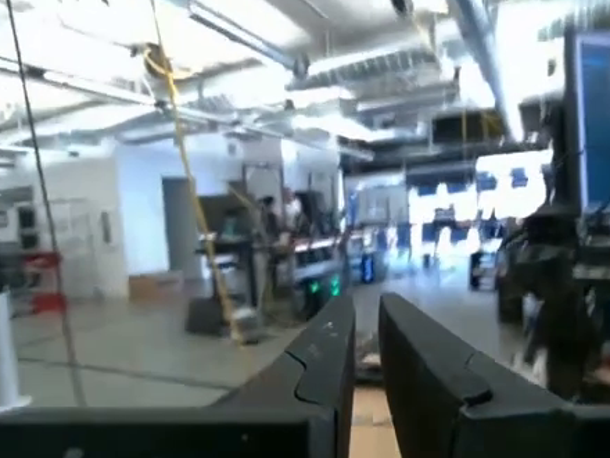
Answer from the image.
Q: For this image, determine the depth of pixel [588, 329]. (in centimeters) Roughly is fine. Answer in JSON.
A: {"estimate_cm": 61}
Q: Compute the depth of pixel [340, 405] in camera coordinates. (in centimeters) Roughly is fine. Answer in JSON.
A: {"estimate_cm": 6}
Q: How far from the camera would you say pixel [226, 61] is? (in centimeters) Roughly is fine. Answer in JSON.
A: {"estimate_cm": 493}
